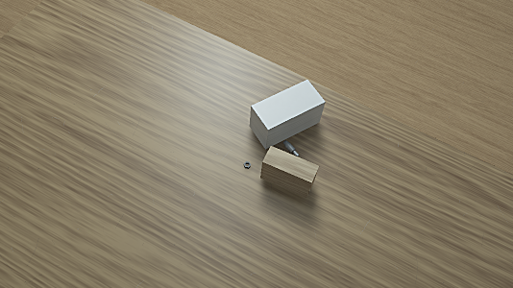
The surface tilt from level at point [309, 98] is 0 degrees.
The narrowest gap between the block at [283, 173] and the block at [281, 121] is 2.3 cm.
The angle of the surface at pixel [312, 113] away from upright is 1 degree.
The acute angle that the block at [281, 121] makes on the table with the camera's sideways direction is 31 degrees.
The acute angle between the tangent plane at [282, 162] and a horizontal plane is 0 degrees.
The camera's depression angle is 59 degrees.
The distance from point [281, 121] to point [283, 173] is 7.9 cm.
